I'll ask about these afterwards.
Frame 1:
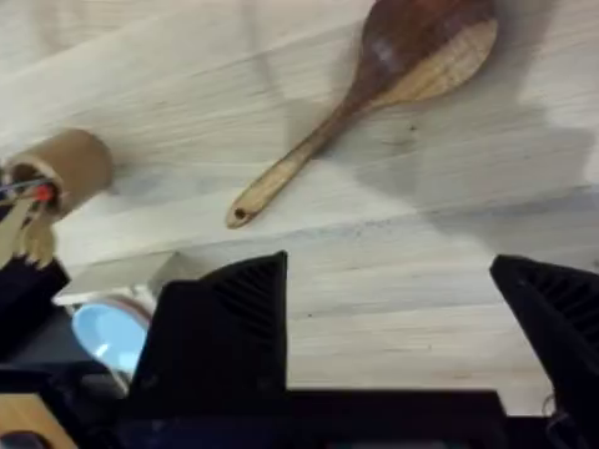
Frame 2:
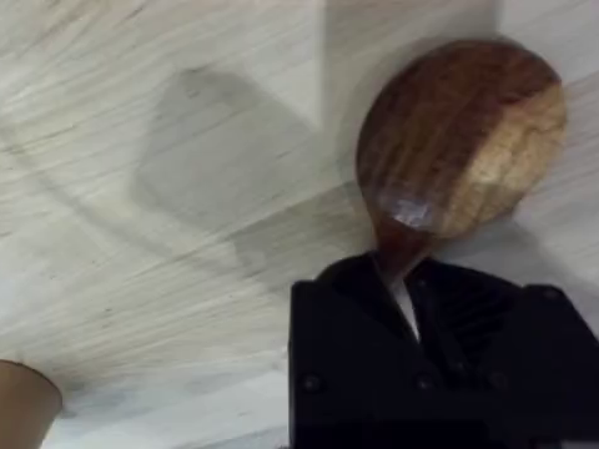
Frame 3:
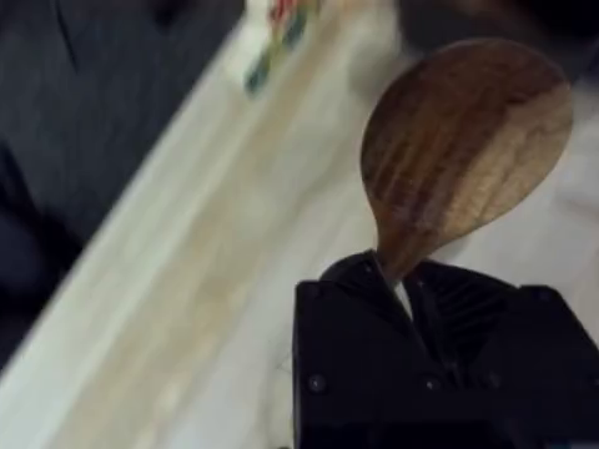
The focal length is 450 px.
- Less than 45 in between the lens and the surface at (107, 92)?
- no
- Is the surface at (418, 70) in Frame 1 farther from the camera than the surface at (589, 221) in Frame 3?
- no
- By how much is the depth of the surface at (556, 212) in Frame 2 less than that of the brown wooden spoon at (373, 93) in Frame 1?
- 3.8 in
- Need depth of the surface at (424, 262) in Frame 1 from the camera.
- ~14.2 in
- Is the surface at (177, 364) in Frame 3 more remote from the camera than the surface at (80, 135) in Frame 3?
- no
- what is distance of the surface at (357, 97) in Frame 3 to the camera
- ~17.8 in
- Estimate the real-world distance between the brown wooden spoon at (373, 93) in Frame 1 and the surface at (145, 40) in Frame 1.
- ~6.7 in
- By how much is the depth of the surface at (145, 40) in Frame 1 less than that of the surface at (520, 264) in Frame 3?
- 2.0 in
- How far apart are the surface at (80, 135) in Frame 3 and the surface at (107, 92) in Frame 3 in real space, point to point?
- ~7.5 in
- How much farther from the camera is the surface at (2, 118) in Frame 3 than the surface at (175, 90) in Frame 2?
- 65.0 in
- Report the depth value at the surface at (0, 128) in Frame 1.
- ~16.0 in
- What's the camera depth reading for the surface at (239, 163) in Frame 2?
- ~7.3 in
